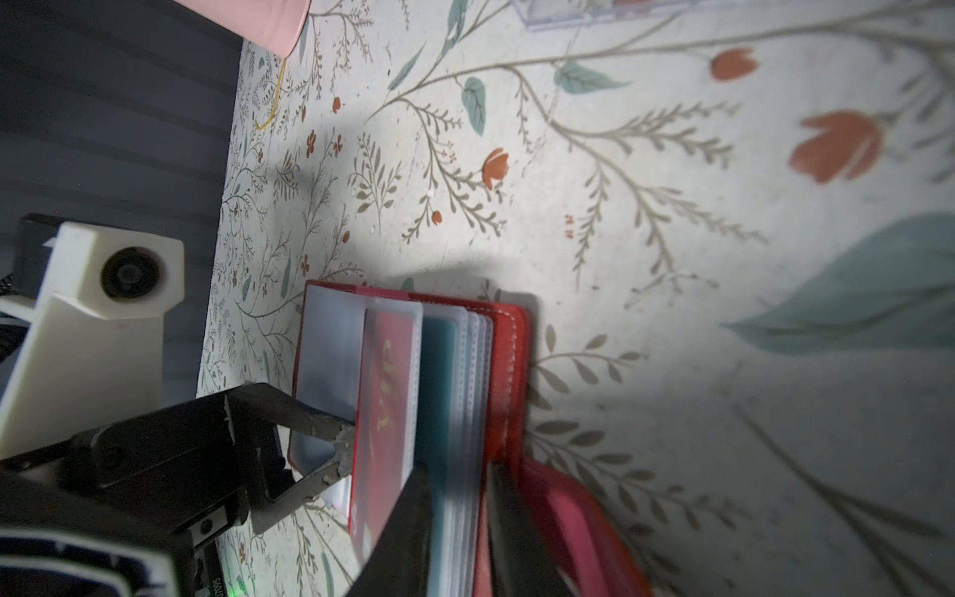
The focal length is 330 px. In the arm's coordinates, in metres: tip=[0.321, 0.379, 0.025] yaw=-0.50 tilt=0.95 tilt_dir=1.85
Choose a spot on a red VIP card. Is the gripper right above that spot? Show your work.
Red VIP card: pixel (386, 421)
Where the gripper would land: (465, 484)
Gap right in the image ≈ -0.024 m
Gap up in the image ≈ 0.014 m
Image right, in the arm's axes = (cos(yaw), sin(yaw)) = (cos(-0.50), sin(-0.50)) = (0.878, -0.479)
Image up, in the arm's axes = (-sin(yaw), cos(yaw)) = (0.479, 0.878)
Move = gap right · image right + gap up · image up = -0.024 · (0.878, -0.479) + 0.014 · (0.479, 0.878) = (-0.014, 0.024) m
New position = tip + move = (0.321, 0.379) + (-0.014, 0.024) = (0.307, 0.403) m
Distance to move = √((-0.014)² + 0.024²) = 0.028 m
Lined up (within 0.02 m)? 0.028 ≥ 0.02, so no
